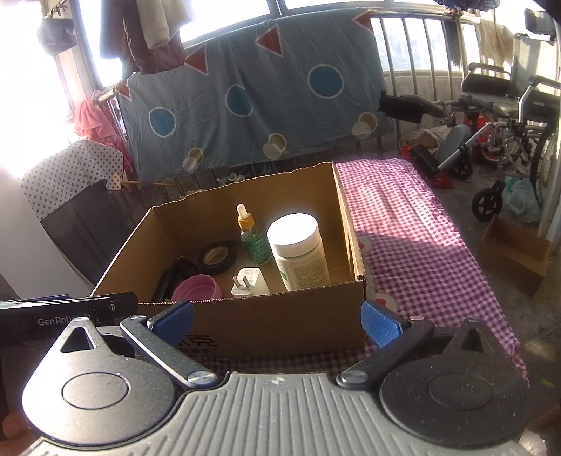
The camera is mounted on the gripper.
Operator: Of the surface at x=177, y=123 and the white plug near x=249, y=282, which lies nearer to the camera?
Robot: the white plug near x=249, y=282
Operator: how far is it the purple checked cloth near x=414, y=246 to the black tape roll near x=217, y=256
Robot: roughly 29.3 centimeters
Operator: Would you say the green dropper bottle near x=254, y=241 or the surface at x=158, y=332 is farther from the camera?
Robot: the green dropper bottle near x=254, y=241
